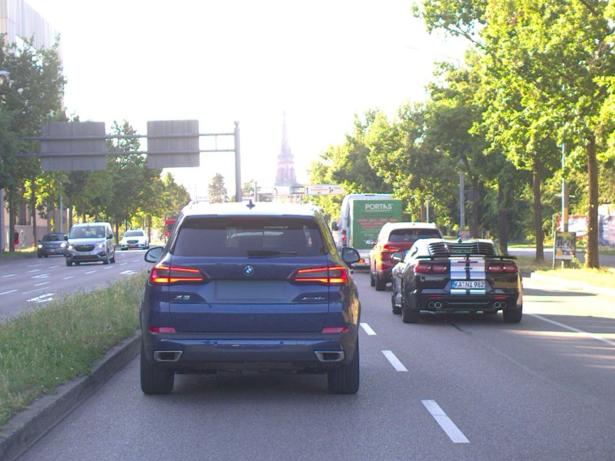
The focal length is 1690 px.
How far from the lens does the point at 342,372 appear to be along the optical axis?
14020mm

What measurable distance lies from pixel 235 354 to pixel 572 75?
33.0 meters

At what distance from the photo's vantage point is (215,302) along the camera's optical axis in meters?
14.0

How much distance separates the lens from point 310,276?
46.0 feet

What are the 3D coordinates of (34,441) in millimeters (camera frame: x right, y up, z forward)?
(-1851, -1424, 11468)

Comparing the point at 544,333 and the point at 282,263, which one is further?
the point at 544,333

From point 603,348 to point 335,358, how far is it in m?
7.96

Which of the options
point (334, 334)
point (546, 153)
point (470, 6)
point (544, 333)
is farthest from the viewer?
point (546, 153)

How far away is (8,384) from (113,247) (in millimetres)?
58804

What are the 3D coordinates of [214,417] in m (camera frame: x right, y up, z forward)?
(-0.76, -1.51, 13.68)

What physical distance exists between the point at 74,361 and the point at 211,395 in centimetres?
141

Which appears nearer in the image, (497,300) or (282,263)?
(282,263)

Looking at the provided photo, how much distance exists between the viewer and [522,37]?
4556 centimetres

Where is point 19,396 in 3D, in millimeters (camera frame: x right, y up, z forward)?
(-2202, -1256, 12900)

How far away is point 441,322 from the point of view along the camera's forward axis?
88.1 feet

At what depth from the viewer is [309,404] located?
579 inches

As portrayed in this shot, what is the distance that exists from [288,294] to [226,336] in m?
0.62

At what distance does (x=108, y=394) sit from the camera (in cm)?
1543

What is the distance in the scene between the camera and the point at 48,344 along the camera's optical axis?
17.6 m

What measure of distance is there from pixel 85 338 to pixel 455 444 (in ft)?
24.7

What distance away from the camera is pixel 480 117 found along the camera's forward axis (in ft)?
225

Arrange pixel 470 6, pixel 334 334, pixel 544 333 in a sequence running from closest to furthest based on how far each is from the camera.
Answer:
pixel 334 334 → pixel 544 333 → pixel 470 6

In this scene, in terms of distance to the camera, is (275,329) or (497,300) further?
(497,300)
